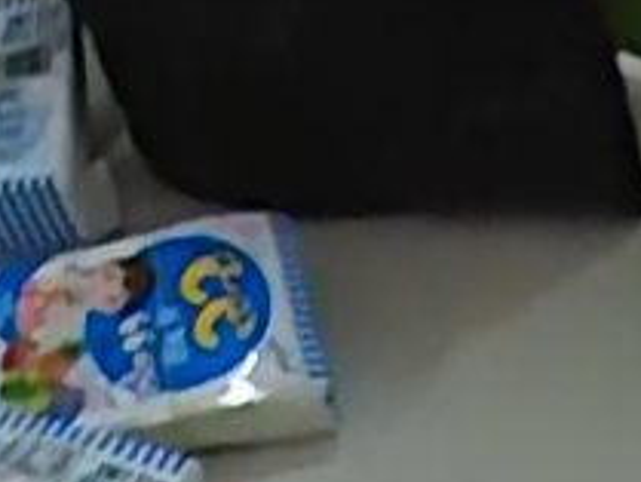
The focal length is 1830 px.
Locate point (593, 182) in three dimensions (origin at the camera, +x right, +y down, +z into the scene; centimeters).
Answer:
(8.7, -1.9, 58.0)

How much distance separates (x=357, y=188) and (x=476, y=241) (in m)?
0.048

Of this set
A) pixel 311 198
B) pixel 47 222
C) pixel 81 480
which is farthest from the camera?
pixel 311 198

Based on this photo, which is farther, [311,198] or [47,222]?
[311,198]

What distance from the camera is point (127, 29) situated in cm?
56.6

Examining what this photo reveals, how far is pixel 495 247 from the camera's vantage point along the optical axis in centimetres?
58.2

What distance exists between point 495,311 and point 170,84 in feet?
0.402

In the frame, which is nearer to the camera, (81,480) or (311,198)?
(81,480)

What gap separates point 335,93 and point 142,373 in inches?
4.85

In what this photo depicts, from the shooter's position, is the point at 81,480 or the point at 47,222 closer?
the point at 81,480

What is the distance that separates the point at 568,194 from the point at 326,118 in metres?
0.082

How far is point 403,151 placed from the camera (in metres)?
0.597

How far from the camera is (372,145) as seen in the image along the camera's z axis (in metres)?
0.598

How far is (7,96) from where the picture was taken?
0.601m

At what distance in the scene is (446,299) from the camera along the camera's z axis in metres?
0.568

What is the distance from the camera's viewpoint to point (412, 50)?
57.8cm

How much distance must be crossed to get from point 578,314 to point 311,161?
10.4cm

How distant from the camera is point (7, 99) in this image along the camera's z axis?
598 millimetres

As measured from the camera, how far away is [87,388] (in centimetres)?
51.6

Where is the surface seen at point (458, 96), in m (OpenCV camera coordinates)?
(0.044, -0.046, 0.582)

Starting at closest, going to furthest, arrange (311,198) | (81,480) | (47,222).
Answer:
(81,480), (47,222), (311,198)

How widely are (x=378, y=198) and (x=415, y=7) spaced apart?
0.070 metres

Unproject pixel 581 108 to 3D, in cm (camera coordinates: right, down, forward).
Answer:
(8.1, -4.1, 56.9)
